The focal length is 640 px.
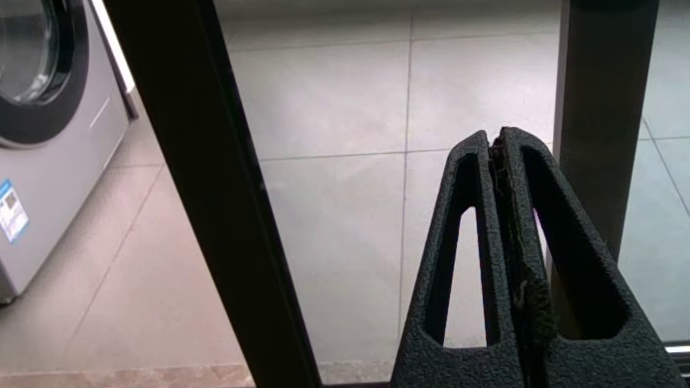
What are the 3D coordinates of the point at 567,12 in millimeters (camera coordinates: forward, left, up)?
(575, -212, 174)

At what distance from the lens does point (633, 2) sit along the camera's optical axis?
1.840 ft

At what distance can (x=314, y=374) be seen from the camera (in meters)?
0.91

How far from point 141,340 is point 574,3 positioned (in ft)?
3.14

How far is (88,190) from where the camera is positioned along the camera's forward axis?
1.46 metres

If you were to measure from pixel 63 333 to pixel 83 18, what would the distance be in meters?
0.66

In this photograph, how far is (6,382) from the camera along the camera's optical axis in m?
1.14

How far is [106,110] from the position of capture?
1534 millimetres

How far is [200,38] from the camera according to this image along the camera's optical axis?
0.59 meters

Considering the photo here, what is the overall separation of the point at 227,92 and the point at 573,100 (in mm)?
348

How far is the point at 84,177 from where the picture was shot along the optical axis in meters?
1.45

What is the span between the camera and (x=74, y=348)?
120.8cm

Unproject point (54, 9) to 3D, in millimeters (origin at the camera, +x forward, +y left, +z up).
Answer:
(1341, 567, 367)

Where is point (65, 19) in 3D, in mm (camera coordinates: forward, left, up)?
(1368, 555, 355)

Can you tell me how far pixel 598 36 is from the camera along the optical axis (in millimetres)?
581
